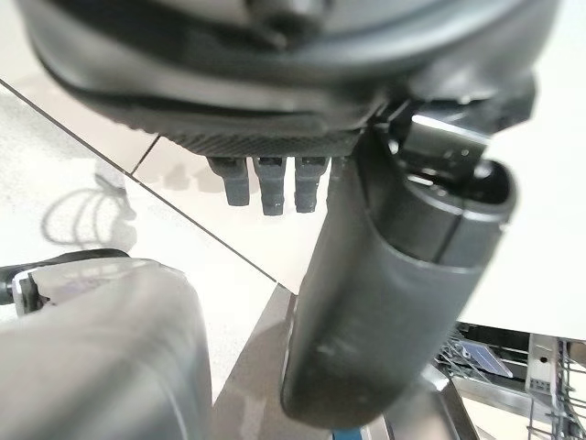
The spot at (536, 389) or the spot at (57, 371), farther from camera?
spot at (536, 389)

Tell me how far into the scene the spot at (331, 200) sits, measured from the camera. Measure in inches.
2.4

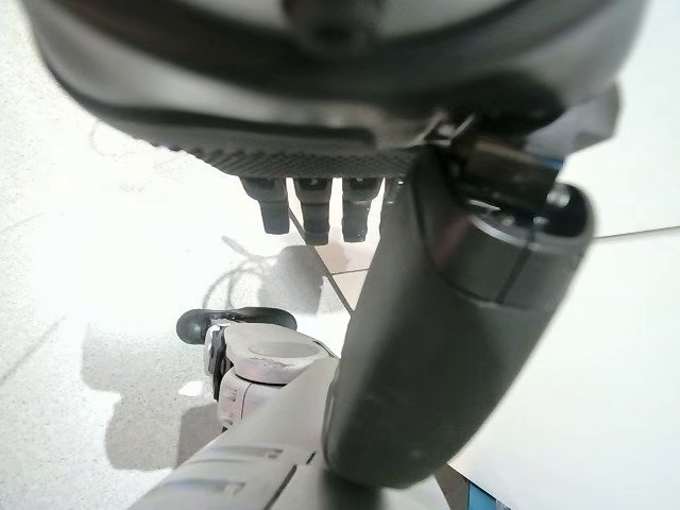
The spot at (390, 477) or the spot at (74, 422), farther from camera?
spot at (74, 422)

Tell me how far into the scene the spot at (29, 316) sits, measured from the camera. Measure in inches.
19.1

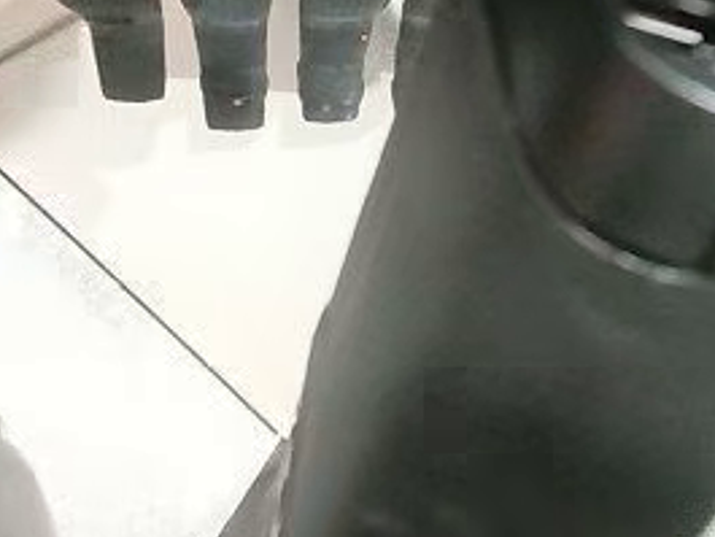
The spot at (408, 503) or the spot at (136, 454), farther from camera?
spot at (136, 454)

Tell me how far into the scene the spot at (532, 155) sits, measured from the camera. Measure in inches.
1.9

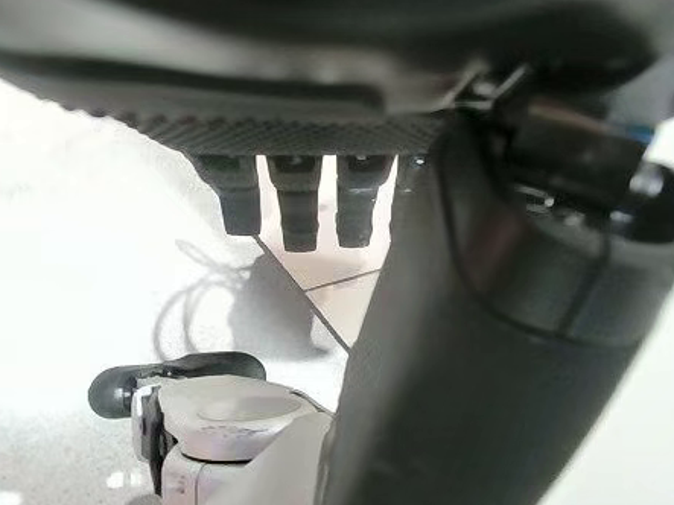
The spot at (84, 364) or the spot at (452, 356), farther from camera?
spot at (84, 364)

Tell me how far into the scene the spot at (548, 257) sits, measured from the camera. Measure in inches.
1.8

